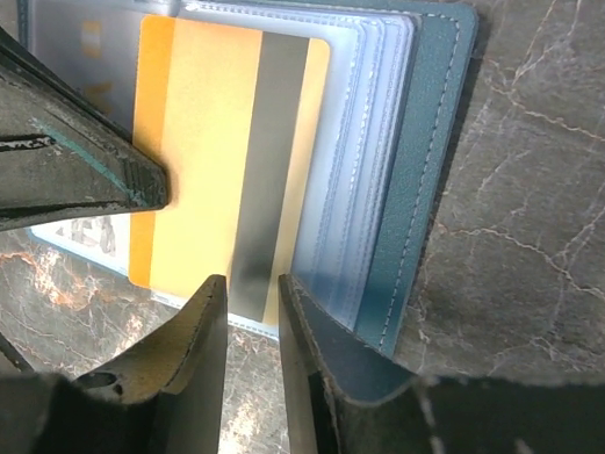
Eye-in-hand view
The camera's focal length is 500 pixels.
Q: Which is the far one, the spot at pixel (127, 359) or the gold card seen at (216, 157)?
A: From the camera's viewpoint, the farther of the spot at pixel (127, 359) and the gold card seen at (216, 157) is the gold card seen at (216, 157).
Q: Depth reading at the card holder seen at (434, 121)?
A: Relative to the camera, the card holder seen at (434, 121) sits at a depth of 0.133 meters.
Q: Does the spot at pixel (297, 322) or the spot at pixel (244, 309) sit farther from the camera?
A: Comparing the spot at pixel (297, 322) with the spot at pixel (244, 309), the object at greater depth is the spot at pixel (244, 309).
